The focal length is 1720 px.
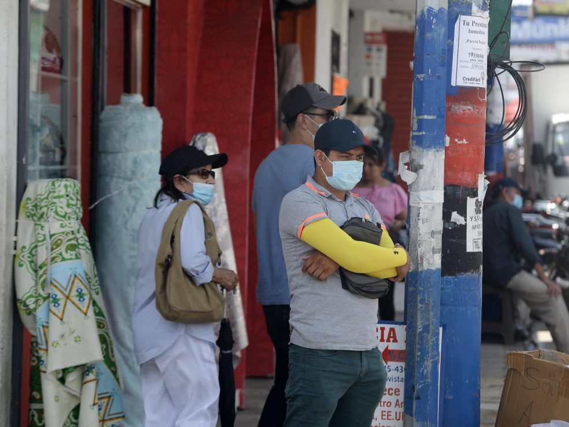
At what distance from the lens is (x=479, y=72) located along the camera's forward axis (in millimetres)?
7850

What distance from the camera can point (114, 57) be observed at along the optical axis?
442 inches

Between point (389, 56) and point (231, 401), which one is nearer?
point (231, 401)

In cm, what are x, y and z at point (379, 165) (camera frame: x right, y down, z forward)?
(84, -43, 1528)

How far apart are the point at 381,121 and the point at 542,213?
11.9 ft

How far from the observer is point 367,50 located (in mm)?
31842

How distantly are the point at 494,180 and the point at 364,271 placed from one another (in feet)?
53.6

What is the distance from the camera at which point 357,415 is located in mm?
7054

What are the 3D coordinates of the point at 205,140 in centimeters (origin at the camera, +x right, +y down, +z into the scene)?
(-52, -48, 1131)

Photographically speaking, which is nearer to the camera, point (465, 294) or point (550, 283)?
point (465, 294)

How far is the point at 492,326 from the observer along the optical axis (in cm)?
1779

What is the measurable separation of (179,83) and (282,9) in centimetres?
734

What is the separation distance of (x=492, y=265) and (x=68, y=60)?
7.54m

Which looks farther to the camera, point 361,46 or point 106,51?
point 361,46

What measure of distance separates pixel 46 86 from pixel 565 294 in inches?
501

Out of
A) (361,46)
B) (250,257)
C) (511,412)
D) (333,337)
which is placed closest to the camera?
(333,337)

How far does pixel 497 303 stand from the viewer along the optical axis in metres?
17.8

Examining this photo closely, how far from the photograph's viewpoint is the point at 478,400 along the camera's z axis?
26.3 feet

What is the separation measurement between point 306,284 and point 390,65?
36.0 metres

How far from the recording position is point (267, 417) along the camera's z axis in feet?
29.2

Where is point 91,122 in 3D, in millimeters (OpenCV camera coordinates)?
(-1201, -564, 10728)

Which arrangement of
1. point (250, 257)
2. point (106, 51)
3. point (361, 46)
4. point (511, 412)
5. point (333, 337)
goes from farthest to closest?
point (361, 46), point (250, 257), point (106, 51), point (511, 412), point (333, 337)

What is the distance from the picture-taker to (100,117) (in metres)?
10.5
